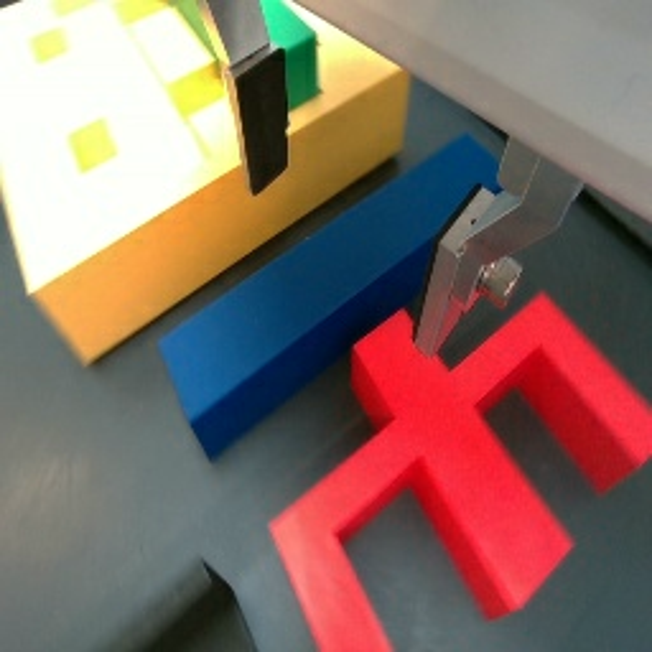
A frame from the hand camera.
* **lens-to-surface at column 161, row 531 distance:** 18.2 cm
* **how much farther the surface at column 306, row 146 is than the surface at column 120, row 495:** 4.0 cm
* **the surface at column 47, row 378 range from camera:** 21.7 cm
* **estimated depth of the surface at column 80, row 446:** 20.0 cm
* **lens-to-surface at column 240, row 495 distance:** 18.8 cm
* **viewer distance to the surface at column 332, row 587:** 14.3 cm
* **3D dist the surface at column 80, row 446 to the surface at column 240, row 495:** 8.6 cm
